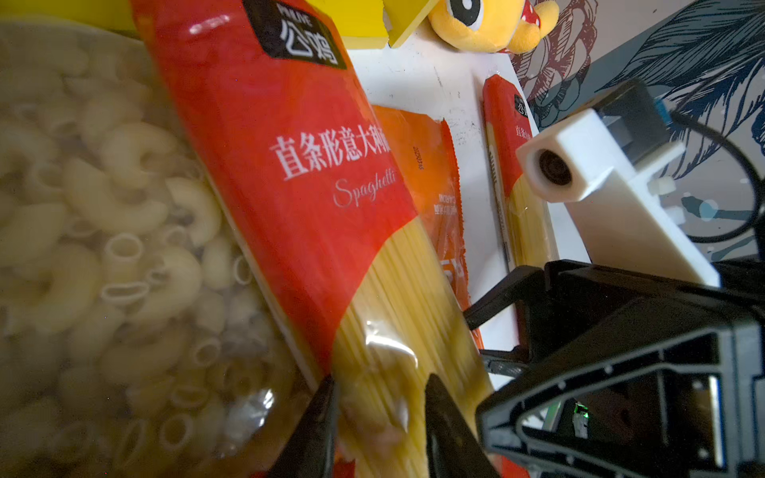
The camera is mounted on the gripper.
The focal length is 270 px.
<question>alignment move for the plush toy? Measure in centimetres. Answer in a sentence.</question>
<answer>Before approaching the plush toy, the arm must first move 9.8cm right and 13.7cm up.</answer>
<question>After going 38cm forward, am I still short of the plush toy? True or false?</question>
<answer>False.</answer>
